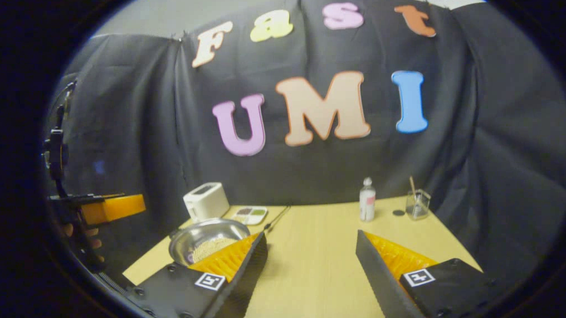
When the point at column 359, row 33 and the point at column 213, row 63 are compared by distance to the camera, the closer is the point at column 359, row 33.
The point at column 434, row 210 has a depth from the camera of 693 mm.
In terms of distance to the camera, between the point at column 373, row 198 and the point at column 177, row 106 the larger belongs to the point at column 177, row 106.
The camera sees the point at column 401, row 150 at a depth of 685 mm.
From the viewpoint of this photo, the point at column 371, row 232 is 550 mm away.
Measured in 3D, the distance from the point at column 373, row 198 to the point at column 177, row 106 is 1040 mm.
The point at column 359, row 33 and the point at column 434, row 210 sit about 1133 mm from each other.
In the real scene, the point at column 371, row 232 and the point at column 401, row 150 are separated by 443 mm, point to point.
